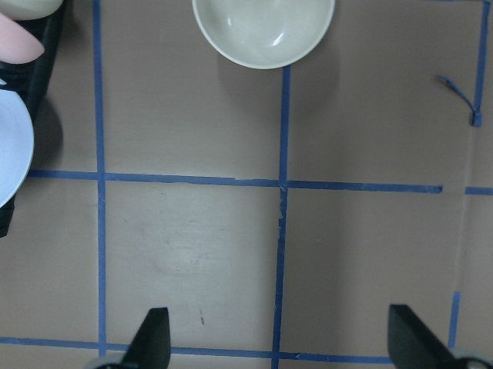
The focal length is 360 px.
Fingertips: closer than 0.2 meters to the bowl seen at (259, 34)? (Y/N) N
